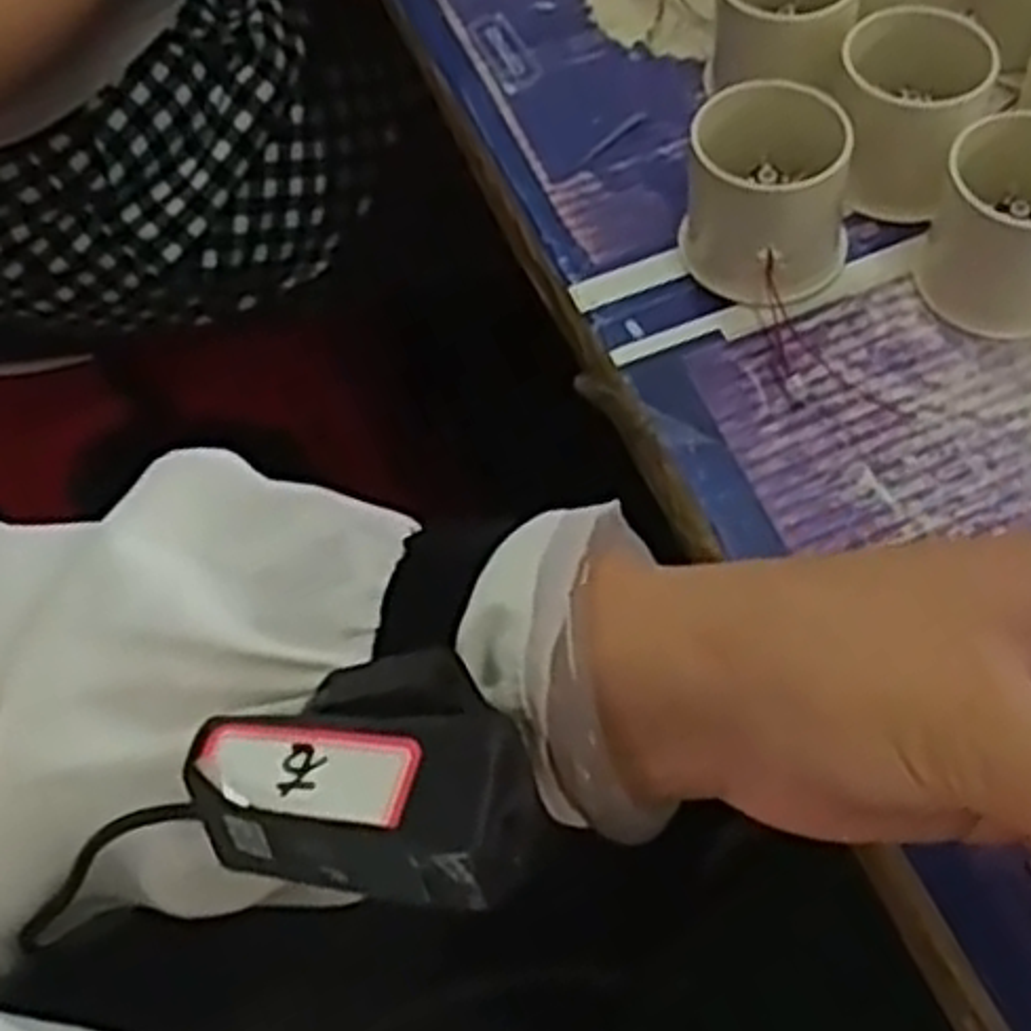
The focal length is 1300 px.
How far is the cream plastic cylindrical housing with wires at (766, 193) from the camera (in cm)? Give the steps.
Endpoints: (763, 79), (763, 308)
Actual size ≈ 7.5 cm
Size in pixels = 308 − 79 = 229 px
Depth = focal length × actual size / size in pixels = 1300 × 7.5 / 229 = 42.6 cm
